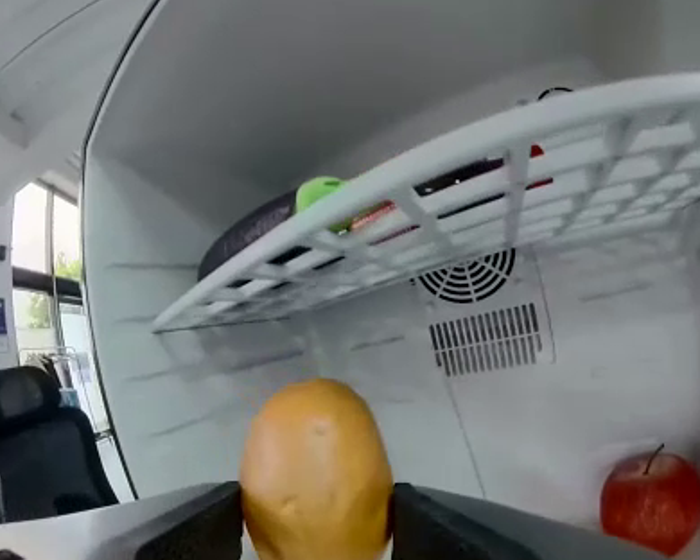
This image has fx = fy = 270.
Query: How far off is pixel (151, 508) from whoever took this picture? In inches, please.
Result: The camera is 1.6 in from pixel (151, 508).
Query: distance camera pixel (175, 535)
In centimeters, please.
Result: The camera is 3.6 cm from pixel (175, 535).
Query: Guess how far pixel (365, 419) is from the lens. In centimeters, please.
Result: Its depth is about 8.8 cm.
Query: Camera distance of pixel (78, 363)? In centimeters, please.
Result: It's about 273.2 cm away.
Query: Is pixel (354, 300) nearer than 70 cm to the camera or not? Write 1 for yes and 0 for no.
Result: 1
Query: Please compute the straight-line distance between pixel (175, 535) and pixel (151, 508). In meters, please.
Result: It's about 0.012 m.
